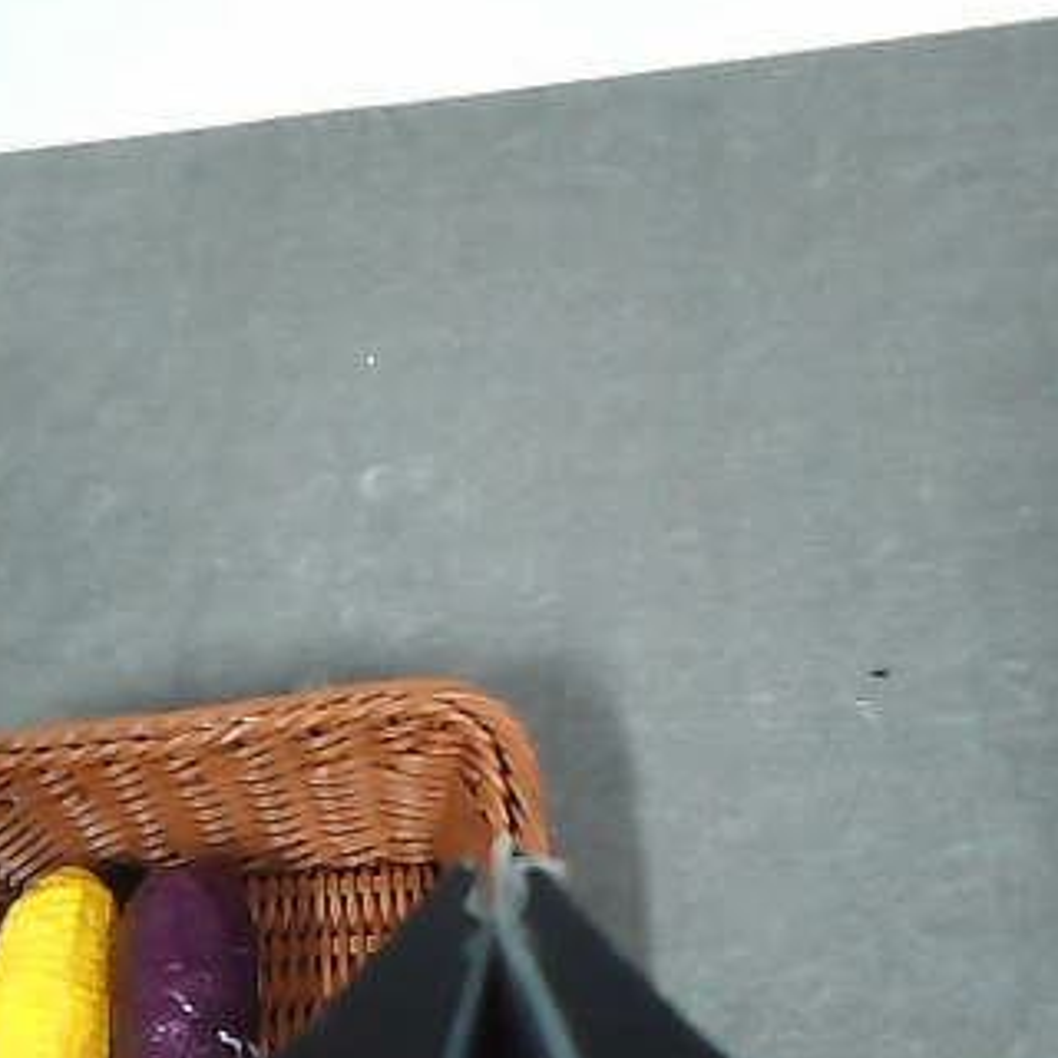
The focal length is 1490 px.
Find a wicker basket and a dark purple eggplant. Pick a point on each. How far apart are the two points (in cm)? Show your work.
Wicker basket: at (342, 795), depth ≈ 43.3 cm
Dark purple eggplant: at (190, 950), depth ≈ 39.6 cm
Offset across the image ≈ 5.1 cm
Depth offset = 43.3 - 39.6 = 3.7 cm
Straight-line distance = √(offset across the image² + depth offset²) = √(5.1² + 3.7²) = 6.3 cm
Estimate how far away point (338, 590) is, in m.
0.52
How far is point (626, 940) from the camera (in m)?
0.44
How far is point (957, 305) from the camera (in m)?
0.54
